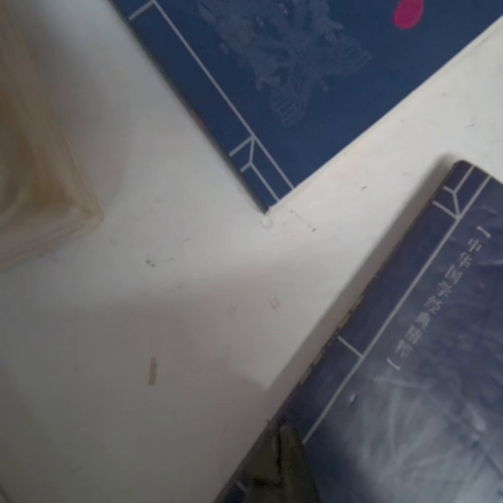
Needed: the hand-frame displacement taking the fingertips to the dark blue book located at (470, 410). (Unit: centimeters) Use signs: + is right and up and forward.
5.7, 0.7, 0.5

